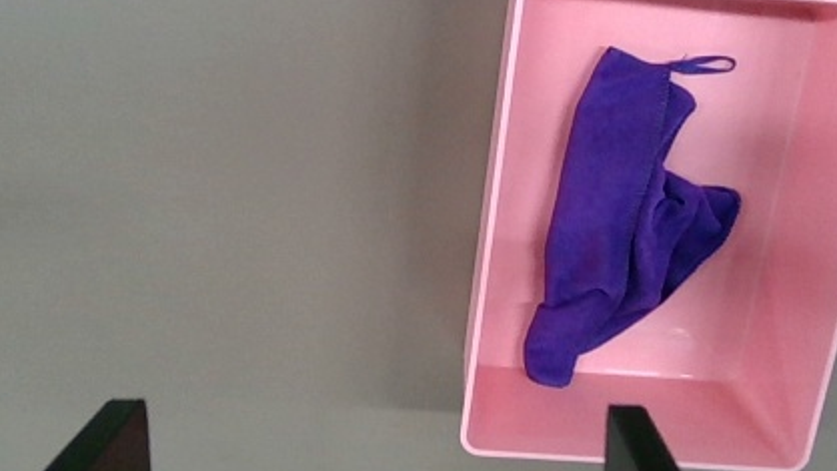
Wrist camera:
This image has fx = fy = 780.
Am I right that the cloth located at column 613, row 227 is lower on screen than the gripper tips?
No.
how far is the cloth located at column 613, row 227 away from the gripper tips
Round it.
It's 43 cm.
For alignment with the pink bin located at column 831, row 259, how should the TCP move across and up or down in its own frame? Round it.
The gripper should go 27 cm to the right and 6 cm down.
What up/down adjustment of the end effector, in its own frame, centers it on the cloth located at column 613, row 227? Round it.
The up/down move of the end effector in its own frame that lines it up with the cloth located at column 613, row 227 is 5 cm down.
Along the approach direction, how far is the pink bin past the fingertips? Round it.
Close to 34 cm.
